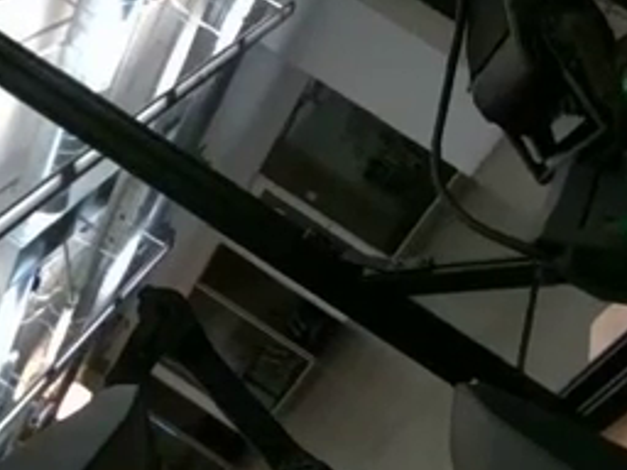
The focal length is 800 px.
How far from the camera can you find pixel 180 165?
687 millimetres

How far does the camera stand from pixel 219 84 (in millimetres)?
5269

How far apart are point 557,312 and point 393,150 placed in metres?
1.89

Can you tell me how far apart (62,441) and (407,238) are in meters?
5.08

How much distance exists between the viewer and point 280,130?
5213 mm

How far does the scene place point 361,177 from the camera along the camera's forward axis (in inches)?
201.65

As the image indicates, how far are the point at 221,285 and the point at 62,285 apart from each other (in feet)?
3.61

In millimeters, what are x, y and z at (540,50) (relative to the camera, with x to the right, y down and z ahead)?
(115, -95, 434)

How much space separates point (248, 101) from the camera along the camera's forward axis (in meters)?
5.25

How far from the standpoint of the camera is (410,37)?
5.02 metres

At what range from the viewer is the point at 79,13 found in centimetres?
433.2

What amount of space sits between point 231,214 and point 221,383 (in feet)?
0.70

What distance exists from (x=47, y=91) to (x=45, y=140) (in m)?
4.15

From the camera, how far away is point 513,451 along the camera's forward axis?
89 millimetres

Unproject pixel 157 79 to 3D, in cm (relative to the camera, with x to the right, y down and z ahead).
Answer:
(-100.2, -98.4, 500.8)

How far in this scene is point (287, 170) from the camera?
17.069 ft

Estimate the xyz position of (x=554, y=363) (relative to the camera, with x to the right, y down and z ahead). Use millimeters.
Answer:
(940, 515, 3243)
